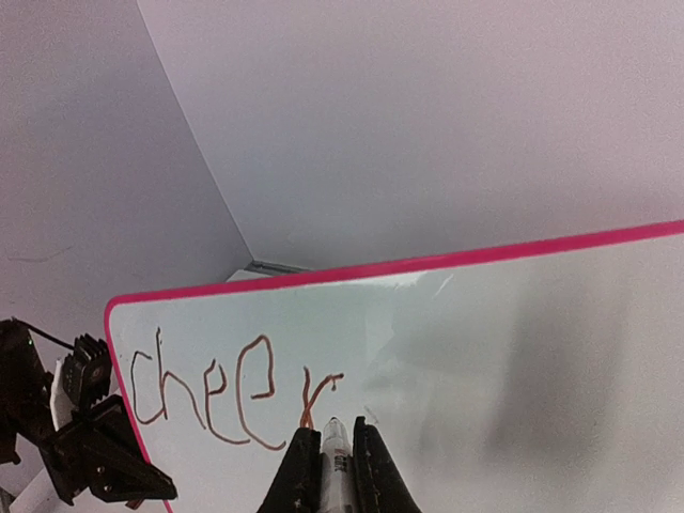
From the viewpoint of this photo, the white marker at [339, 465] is three inches away.
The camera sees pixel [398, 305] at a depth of six inches.
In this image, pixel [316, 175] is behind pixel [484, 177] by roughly seven inches.
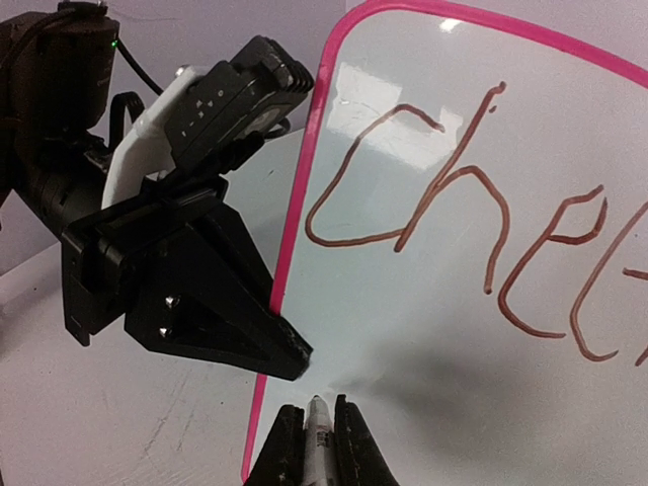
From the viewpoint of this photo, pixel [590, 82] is three inches away.
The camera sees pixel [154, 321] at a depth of six inches.
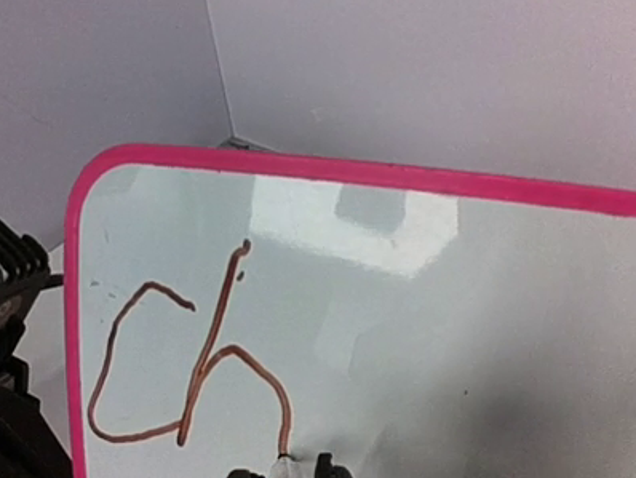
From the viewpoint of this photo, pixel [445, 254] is five inches away.
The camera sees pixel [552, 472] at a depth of five inches.
